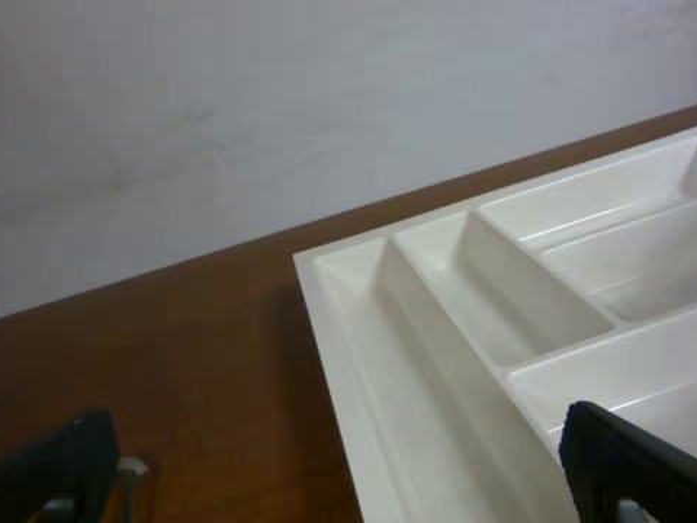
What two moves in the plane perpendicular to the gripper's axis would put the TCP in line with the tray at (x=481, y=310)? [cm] The gripper should go 11.4cm right and 13.5cm down.
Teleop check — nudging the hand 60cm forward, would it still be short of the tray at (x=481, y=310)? No
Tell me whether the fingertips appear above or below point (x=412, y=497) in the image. In the image, the fingertips are above point (x=412, y=497).
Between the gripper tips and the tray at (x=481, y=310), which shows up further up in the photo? The tray at (x=481, y=310) is further up in the photo.
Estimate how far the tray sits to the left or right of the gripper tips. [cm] 11.4cm right, approximately.
